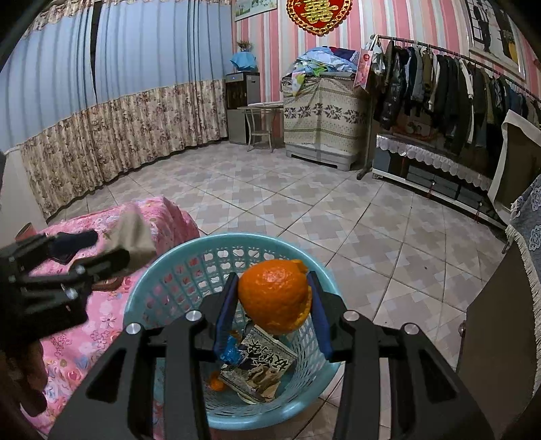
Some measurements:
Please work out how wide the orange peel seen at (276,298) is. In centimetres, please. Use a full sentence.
The orange peel seen at (276,298) has a width of 3.7 centimetres.
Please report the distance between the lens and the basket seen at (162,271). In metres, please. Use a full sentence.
From the viewpoint of this photo, the basket seen at (162,271) is 0.247 metres away.
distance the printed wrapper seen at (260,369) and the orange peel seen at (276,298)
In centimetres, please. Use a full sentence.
A string stretched from the printed wrapper seen at (260,369) to the orange peel seen at (276,298) would measure 26.1 centimetres.
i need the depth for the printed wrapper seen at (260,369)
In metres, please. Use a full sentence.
The z-distance from the camera to the printed wrapper seen at (260,369) is 0.268 metres.
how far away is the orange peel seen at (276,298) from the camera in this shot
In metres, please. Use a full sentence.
The range from the camera to the orange peel seen at (276,298) is 0.094 metres.
